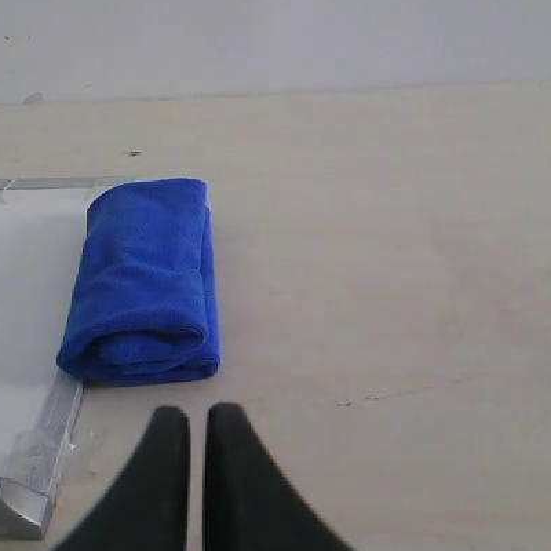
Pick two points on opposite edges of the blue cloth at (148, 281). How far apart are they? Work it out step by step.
Physical size ≈ 8.3 cm
Endpoints: (75, 287), (213, 277)
Size in pixels = √((213 - 75)² + (287 - 277)²) = 138 px
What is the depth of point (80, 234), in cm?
48.0
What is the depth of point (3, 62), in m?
0.661
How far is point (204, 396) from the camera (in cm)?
35.2
